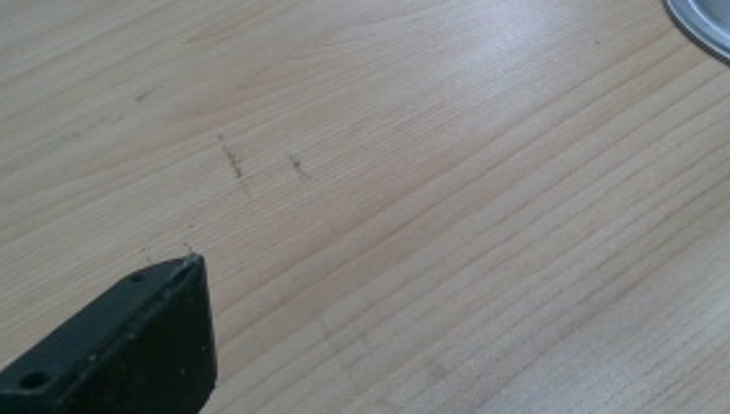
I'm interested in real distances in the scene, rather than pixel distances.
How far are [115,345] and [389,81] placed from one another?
187mm

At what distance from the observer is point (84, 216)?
233mm

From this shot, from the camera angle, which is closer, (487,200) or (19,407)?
(19,407)

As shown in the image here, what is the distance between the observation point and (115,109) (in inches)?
10.77

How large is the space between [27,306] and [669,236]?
0.721 ft

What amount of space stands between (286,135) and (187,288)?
0.151 m

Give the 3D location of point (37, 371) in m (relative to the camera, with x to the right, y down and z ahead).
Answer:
(-0.037, 0.019, 0.065)

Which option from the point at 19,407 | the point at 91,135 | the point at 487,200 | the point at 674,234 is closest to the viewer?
the point at 19,407

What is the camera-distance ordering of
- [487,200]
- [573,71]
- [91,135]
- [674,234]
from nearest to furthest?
[674,234] → [487,200] → [573,71] → [91,135]

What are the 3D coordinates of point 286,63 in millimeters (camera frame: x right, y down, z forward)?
(-35, -65, 265)

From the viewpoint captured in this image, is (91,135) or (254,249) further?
(91,135)

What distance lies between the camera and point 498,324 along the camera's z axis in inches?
6.30

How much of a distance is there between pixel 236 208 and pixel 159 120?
7.3 centimetres

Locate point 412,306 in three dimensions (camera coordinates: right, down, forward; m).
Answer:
(0.015, 0.031, 0.171)

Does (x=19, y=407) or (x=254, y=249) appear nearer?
(x=19, y=407)

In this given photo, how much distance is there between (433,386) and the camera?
0.154 metres

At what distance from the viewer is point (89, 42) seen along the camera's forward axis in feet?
1.044

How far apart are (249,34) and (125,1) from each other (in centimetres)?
10.1

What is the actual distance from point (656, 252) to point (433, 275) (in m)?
0.068

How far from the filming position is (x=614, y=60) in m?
0.216

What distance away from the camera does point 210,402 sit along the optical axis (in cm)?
16.7

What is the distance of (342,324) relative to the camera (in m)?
0.173

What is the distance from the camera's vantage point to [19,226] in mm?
237
